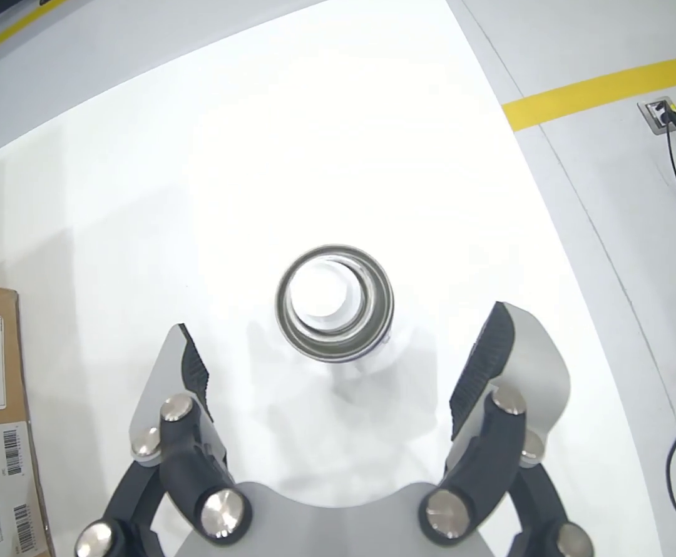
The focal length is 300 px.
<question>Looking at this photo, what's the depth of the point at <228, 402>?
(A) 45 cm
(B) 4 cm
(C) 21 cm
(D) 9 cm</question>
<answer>C</answer>
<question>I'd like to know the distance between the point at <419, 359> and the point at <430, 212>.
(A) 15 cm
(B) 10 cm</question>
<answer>B</answer>
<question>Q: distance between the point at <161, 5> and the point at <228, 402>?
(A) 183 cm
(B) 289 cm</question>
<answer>A</answer>
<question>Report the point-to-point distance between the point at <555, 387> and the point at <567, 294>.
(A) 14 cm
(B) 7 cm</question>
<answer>A</answer>
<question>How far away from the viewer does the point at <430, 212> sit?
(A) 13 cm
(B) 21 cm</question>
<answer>B</answer>
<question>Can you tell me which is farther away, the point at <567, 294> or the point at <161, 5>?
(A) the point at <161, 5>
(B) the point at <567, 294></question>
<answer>A</answer>
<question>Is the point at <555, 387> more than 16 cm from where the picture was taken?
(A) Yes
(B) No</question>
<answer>B</answer>
